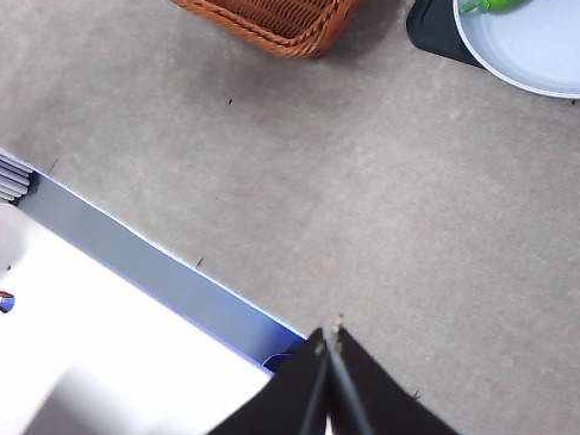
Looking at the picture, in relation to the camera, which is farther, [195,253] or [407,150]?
[195,253]

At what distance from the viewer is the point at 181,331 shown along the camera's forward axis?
49.4cm

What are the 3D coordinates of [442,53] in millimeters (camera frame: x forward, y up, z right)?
(445, 137, 127)

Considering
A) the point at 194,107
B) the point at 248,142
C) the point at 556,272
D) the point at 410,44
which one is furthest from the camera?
the point at 194,107

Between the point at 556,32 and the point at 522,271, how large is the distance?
0.187 metres

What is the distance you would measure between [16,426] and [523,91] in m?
0.527

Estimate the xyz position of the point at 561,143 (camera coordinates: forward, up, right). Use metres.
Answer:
(0.385, 0.054, 0.199)

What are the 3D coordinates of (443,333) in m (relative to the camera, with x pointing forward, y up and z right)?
(0.376, -0.083, 0.110)

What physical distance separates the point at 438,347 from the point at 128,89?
411 mm

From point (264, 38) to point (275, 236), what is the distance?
16.4 cm

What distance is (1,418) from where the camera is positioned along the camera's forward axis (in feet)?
1.687

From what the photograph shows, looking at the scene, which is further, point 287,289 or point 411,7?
point 411,7

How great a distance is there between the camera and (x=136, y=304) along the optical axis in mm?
521

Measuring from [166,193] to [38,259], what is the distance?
0.173 metres

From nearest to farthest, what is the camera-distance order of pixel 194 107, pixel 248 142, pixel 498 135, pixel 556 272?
pixel 556 272
pixel 498 135
pixel 248 142
pixel 194 107

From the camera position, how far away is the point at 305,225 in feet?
1.472

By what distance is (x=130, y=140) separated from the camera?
55.8cm

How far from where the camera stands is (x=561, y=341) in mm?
344

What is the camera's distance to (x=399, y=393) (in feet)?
0.305

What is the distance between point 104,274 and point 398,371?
31.5 cm

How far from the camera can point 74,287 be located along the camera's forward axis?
552 mm

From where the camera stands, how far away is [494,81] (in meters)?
0.422

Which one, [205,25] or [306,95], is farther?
[205,25]
